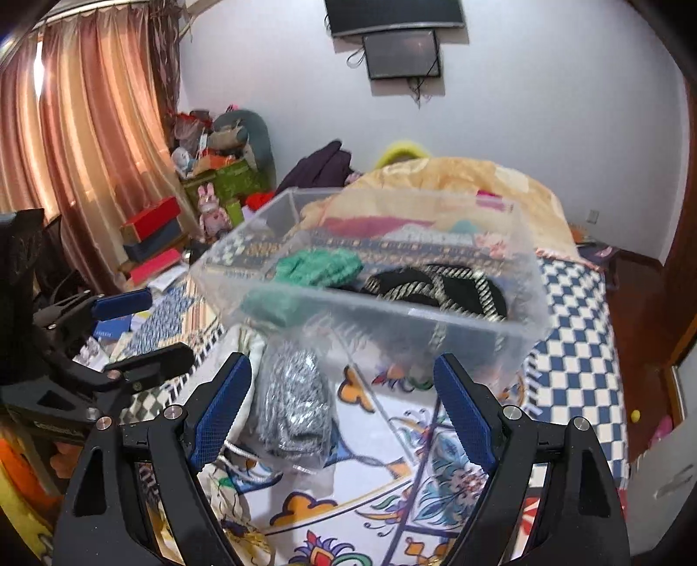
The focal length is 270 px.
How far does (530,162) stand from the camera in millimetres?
1123

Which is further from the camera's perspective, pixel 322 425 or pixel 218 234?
pixel 218 234

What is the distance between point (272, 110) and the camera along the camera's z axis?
4.847 ft

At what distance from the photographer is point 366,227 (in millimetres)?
304

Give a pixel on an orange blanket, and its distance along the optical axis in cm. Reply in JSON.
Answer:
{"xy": [458, 179], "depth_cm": 68.9}

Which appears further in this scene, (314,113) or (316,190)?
(314,113)

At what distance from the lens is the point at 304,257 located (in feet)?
0.887

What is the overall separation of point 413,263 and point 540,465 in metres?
0.227

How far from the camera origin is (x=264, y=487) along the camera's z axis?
0.133m

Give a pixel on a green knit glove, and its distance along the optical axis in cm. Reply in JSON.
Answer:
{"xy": [323, 268], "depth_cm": 24.9}

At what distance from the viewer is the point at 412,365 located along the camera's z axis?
0.556 feet

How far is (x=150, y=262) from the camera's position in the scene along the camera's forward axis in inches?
33.13

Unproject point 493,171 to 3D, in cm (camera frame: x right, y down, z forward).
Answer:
(46.2, -35.5, 66.4)

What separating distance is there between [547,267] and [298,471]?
30.1 cm

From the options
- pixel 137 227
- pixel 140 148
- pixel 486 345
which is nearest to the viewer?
pixel 486 345

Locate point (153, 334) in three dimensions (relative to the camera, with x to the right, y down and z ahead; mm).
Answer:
(-230, 56, 271)

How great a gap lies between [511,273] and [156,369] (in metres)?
0.284

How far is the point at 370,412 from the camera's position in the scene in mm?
166

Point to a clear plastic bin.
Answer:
[532, 279]

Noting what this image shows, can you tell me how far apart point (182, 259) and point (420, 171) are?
2.869 ft
